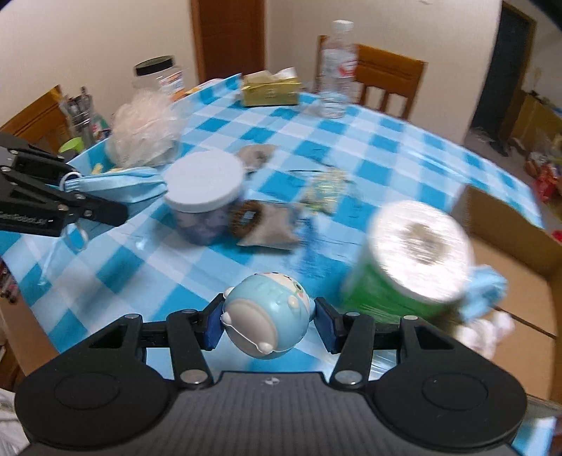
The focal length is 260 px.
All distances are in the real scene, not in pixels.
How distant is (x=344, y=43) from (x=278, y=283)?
48.3cm

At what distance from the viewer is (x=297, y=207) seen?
0.323m

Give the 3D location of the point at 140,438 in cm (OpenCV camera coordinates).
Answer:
(-2.7, 4.0, 3.6)

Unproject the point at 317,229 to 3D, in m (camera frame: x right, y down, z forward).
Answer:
(0.054, -0.014, 0.319)

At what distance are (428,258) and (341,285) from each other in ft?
0.366

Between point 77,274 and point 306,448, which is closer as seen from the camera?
point 306,448

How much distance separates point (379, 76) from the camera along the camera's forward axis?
28.06 inches

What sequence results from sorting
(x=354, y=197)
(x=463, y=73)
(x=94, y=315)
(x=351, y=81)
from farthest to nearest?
(x=463, y=73) > (x=351, y=81) > (x=354, y=197) > (x=94, y=315)

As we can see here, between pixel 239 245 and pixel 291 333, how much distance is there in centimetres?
18.4

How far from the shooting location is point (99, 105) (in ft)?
2.870

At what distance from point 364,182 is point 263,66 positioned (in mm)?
2072

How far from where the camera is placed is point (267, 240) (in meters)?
0.285

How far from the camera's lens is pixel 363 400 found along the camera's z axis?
52 millimetres

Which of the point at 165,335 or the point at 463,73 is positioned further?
the point at 463,73

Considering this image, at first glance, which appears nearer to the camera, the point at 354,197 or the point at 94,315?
the point at 94,315

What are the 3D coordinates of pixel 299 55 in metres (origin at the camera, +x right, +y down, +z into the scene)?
(0.214, -1.513, 1.737)

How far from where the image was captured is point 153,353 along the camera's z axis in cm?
22.3

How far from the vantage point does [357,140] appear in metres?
0.458

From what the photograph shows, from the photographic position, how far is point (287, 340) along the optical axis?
118 millimetres

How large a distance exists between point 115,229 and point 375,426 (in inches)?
14.59

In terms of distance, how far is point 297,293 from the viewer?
0.128 metres

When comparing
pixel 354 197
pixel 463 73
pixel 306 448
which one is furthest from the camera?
pixel 463 73

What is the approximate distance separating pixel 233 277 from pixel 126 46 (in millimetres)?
1274
